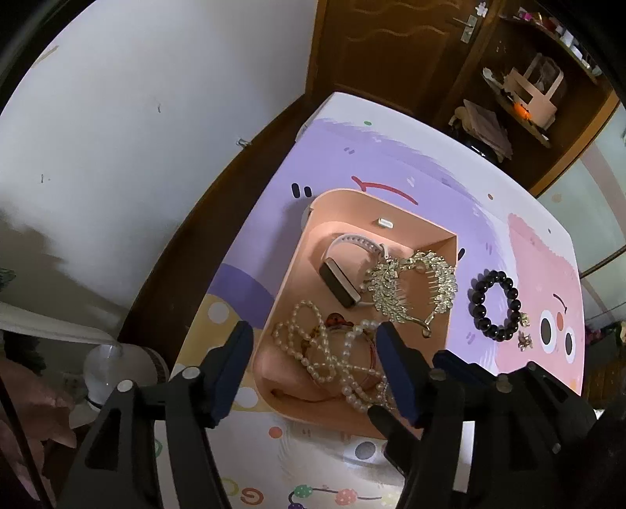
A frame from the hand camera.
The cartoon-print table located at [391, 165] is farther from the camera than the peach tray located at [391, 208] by nine centimetres.
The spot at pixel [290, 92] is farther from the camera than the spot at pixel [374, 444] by ninety-eight centimetres.
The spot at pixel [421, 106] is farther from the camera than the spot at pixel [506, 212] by eighty-three centimetres.
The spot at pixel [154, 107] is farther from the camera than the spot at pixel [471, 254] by twenty centimetres.
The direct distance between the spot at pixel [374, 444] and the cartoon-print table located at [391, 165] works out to thirty-one centimetres.
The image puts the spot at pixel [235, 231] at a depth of ninety-three centimetres.
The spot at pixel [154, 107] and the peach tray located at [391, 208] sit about sixty-seven centimetres from each other.
